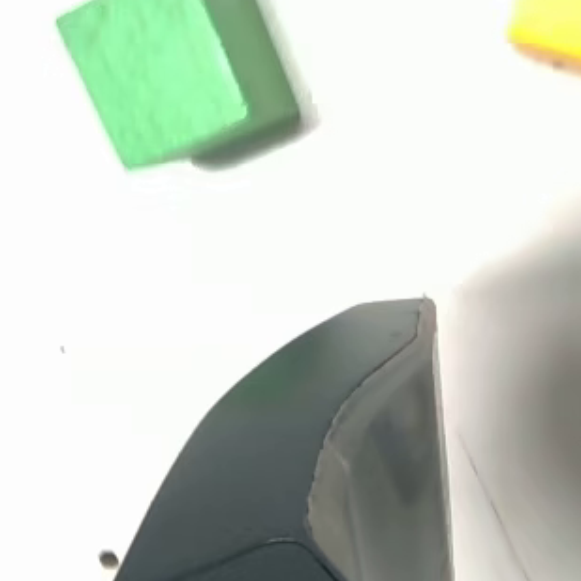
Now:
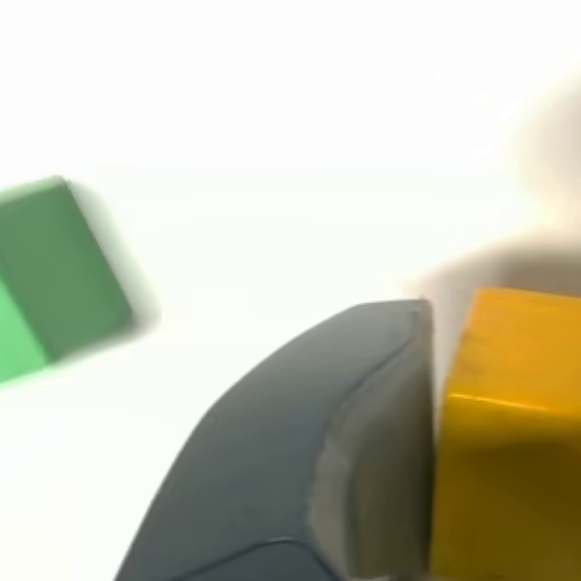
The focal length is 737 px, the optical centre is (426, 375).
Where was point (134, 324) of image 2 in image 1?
[300, 124]
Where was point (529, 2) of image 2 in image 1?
out of view
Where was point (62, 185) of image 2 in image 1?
out of view
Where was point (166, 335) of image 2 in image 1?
[329, 136]
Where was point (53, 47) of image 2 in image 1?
out of view
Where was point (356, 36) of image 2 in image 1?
out of view
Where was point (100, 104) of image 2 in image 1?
out of view
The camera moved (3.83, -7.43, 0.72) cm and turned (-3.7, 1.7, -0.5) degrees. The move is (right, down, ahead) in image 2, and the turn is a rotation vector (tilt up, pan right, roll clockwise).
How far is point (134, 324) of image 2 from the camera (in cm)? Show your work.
Same point in image 1: (300, 124)
Lens distortion: small
With the camera's turn undone = (300, 124) rotated by (3.7, -1.7, 0.5) degrees = (276, 67)
Shift in y = 67 - 324 = -257 px
Pixels from centre = 67 - 375 = -308 px
Depth = (focal length * move down - pixels from centre * move ahead) / shift = (737 * (-7.43) - (-308) * 0.72) / (-257) = (-5475.91 - (-221.76)) / (-257) = -5254.15 / (-257) = 20.4 cm
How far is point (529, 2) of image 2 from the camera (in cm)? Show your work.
Same point in image 1: out of view, so can't triangulate
Depth ≈ 16.1 cm
